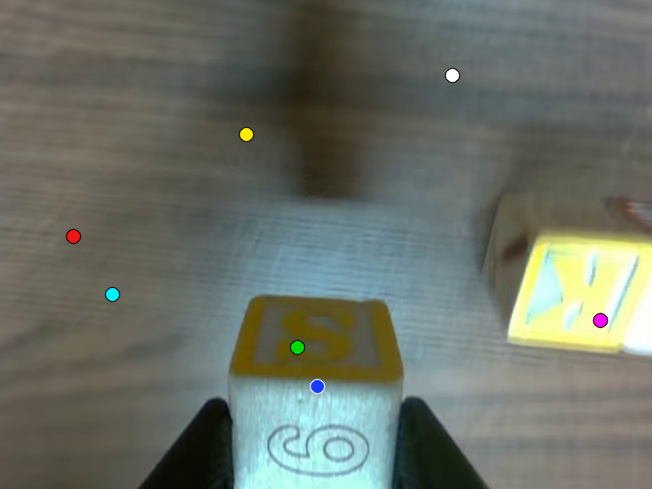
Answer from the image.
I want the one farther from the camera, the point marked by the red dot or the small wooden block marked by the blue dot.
The point marked by the red dot.
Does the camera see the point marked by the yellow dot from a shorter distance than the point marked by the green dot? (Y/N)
N.
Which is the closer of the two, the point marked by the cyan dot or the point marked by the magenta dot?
The point marked by the magenta dot.
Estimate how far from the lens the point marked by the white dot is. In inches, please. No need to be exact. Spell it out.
Five inches.
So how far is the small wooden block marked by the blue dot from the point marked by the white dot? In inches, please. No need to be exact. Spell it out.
Four inches.
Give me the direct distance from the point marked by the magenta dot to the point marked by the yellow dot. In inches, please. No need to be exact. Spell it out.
Four inches.
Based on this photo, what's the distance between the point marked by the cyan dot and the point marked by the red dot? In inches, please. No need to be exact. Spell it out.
One inch.
